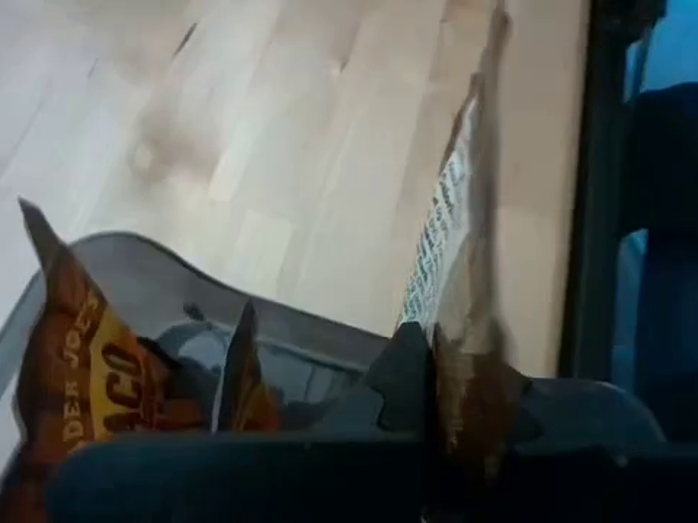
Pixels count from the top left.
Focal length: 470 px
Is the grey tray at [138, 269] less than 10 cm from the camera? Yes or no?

no

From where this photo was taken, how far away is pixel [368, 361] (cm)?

21.5 cm

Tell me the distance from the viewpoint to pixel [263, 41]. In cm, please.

27.1 cm

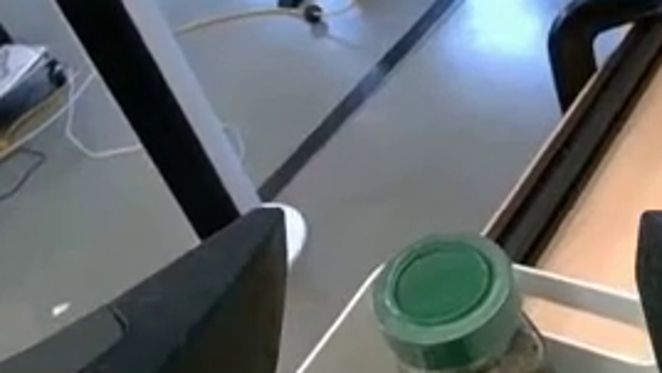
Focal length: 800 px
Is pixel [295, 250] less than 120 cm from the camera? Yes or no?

no

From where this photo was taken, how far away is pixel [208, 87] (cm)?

265.2 cm

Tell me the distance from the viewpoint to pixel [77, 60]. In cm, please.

319.6 cm

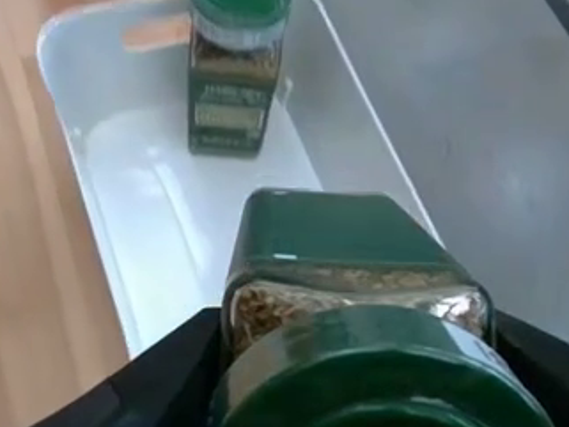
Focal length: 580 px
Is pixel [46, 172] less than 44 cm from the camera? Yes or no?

yes

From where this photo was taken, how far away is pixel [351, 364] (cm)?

6.3 cm

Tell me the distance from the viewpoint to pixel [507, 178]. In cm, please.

141.2 cm

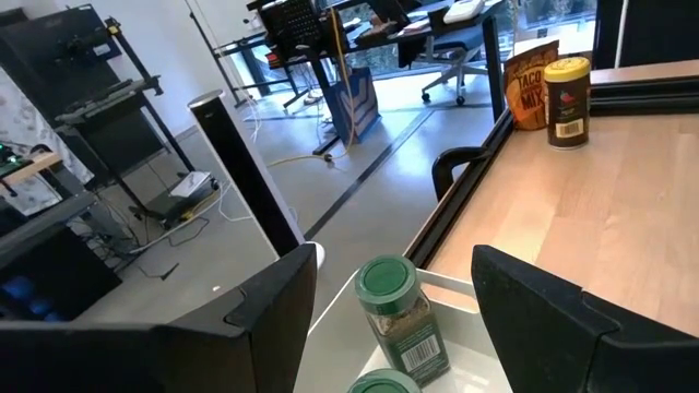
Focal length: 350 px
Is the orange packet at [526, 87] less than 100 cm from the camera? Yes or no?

yes

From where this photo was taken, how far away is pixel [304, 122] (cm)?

371.5 cm

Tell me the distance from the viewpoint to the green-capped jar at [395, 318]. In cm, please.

23.5 cm

